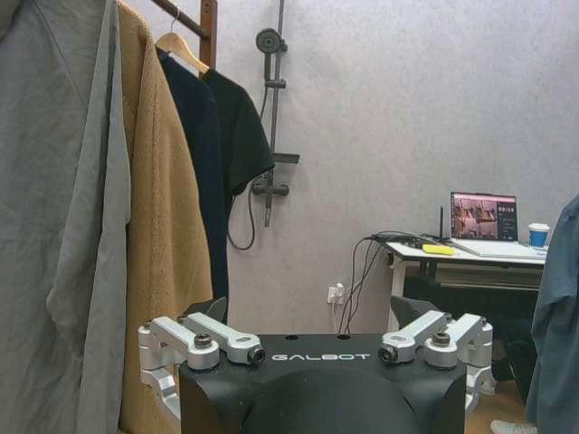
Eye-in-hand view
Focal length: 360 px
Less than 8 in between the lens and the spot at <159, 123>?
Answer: No.
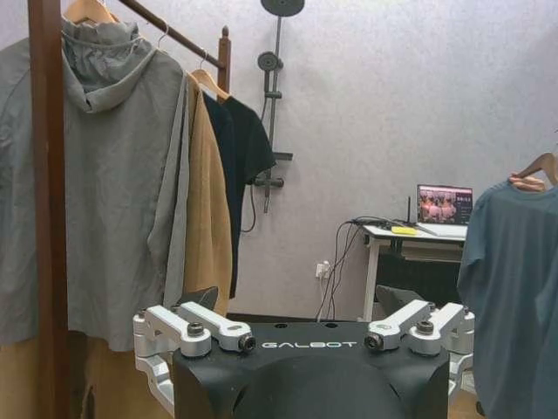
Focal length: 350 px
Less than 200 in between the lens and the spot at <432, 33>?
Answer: Yes.
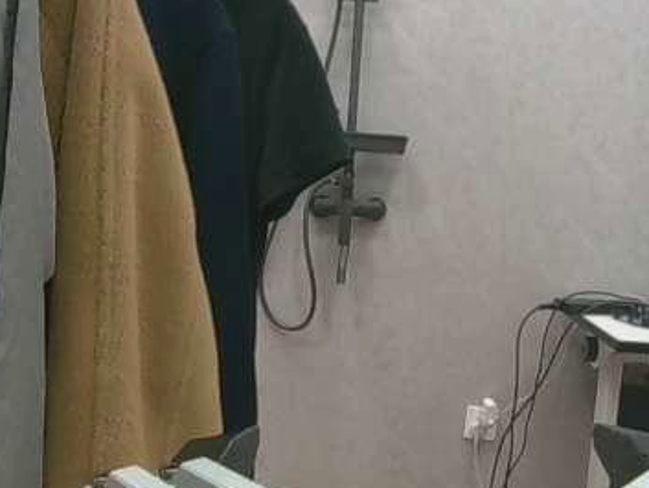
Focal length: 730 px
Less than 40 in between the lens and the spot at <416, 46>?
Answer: No.
